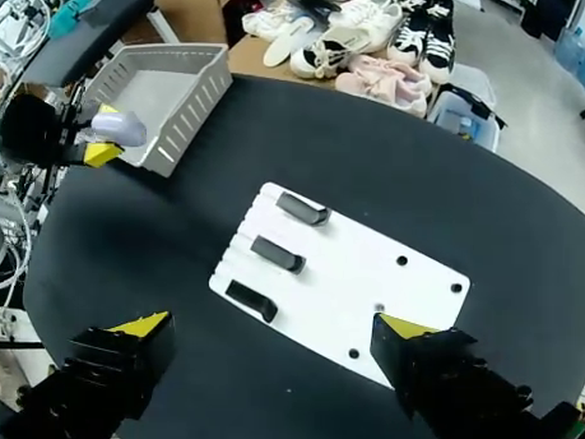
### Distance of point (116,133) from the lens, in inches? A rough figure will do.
7 inches

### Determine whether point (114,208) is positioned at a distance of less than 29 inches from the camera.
yes

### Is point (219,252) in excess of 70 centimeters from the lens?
no

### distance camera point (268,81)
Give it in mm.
425 millimeters

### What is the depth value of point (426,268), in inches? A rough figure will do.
11 inches

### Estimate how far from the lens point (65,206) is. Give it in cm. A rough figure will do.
44 centimeters

